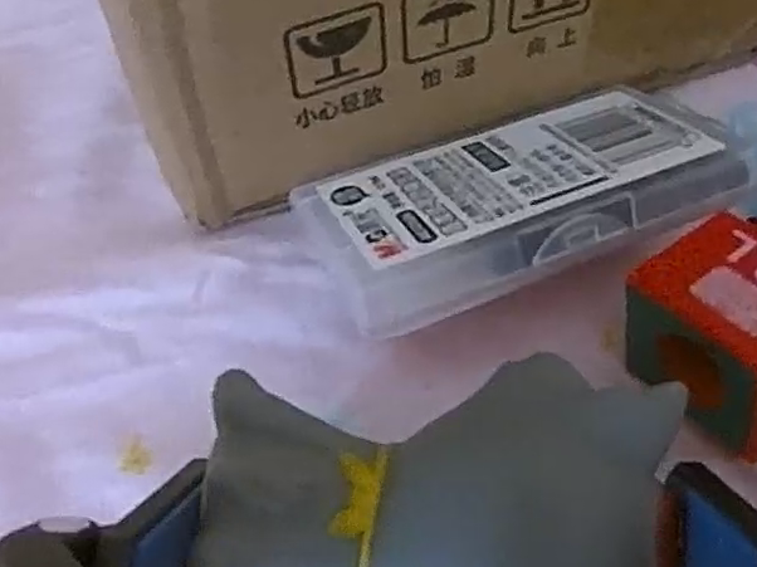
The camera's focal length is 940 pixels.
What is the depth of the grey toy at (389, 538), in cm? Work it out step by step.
Physical span ≈ 6.6 cm
Edges: (199, 531), (674, 549)
Apparent span = √((674 − 199)² + (549 − 531)²) = 475 px
Distance from the camera = focal length × physical span ÷ apparent span = 940 × 6.6 ÷ 475 = 13.1 cm
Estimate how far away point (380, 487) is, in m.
0.13
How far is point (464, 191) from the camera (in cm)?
19.2
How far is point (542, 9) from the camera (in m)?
0.20
